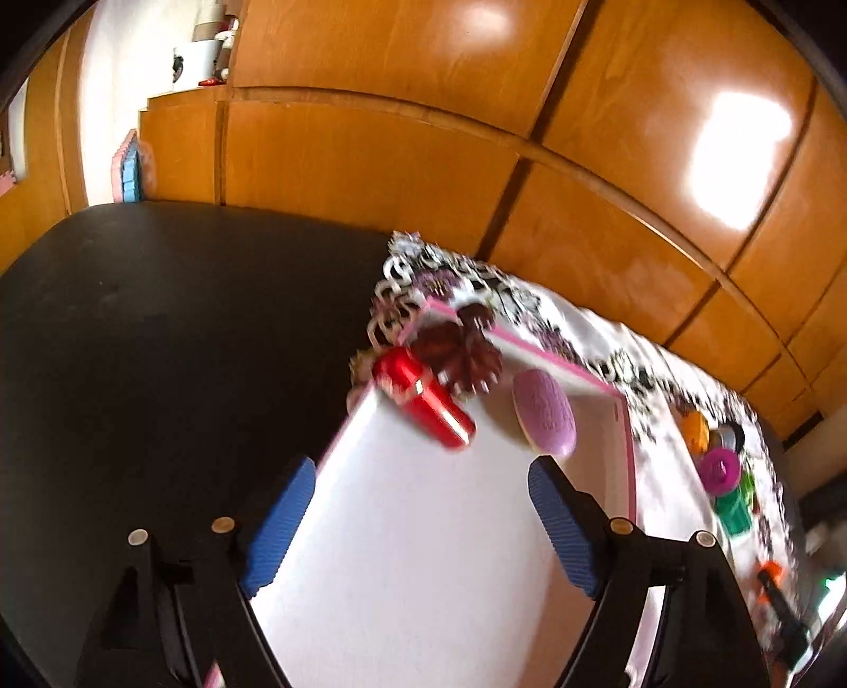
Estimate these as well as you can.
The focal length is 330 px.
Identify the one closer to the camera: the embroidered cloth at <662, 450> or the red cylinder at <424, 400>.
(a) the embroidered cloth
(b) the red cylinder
(b) the red cylinder
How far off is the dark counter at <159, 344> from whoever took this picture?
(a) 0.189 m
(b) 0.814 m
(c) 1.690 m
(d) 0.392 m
(a) 0.189 m
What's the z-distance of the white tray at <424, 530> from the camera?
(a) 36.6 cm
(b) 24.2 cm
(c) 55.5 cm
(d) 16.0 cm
(d) 16.0 cm
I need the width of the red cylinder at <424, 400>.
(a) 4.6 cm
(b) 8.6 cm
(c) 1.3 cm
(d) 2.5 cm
(d) 2.5 cm
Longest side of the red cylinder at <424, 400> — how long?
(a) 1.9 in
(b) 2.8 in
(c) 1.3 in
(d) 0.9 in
(b) 2.8 in
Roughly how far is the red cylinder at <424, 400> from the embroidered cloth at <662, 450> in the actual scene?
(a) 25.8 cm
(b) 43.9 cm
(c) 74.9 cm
(a) 25.8 cm
